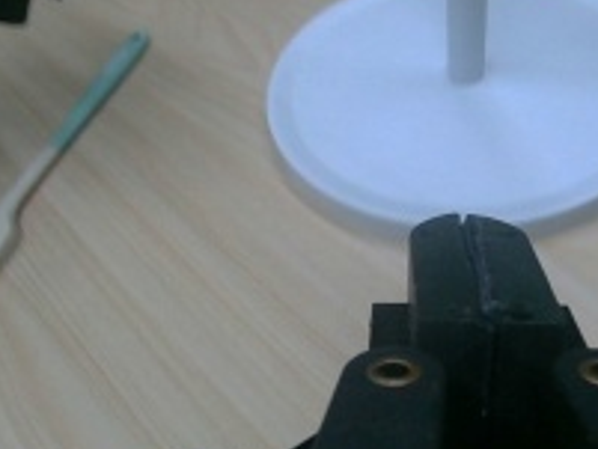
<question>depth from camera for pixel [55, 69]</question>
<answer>42.3 centimeters, roughly.</answer>
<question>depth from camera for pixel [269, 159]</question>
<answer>33.1 centimeters, roughly.</answer>
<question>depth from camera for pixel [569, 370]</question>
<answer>7.0 centimeters, roughly.</answer>
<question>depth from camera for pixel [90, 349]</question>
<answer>28.0 centimeters, roughly.</answer>
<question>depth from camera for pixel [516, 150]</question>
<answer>28.4 centimeters, roughly.</answer>
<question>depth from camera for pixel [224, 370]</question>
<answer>25.9 centimeters, roughly.</answer>
